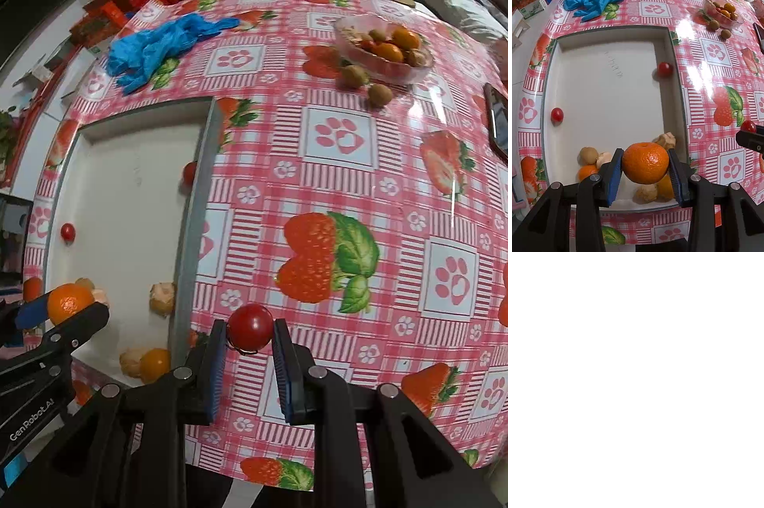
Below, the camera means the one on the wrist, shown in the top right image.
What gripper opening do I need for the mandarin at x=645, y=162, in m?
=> Roughly 0.038 metres
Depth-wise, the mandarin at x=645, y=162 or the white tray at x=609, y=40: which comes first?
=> The mandarin
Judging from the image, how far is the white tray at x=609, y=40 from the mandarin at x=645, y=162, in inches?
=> Roughly 9.0 inches
